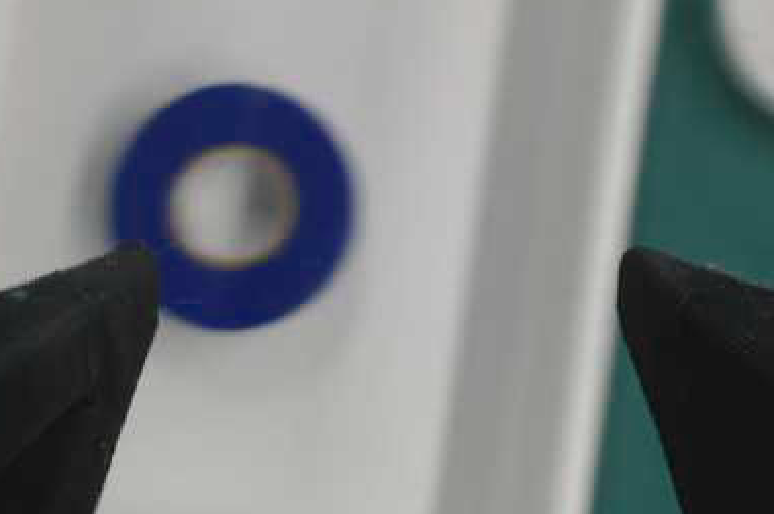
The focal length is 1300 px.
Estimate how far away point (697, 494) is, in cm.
13.9
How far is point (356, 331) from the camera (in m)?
0.409
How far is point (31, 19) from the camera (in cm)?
41.9
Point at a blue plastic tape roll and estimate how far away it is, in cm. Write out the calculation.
Pixel: (219, 298)
Edges: (170, 104), (301, 304)
Apparent span = √((301 - 170)² + (304 - 104)²) = 239 px
Real span ≈ 7.3 cm
Distance = focal length × real span / apparent span = 1300 × 7.3 / 239 = 39.7 cm
